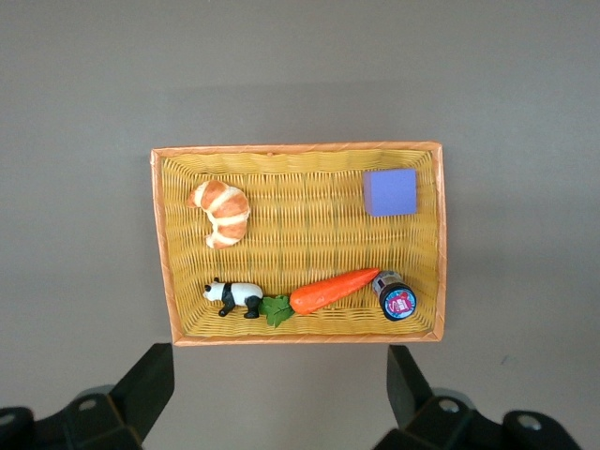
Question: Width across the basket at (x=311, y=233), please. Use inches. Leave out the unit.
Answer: 11.0

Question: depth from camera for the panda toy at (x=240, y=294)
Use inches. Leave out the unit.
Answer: 21.5

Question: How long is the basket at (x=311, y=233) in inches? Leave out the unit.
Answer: 15.6

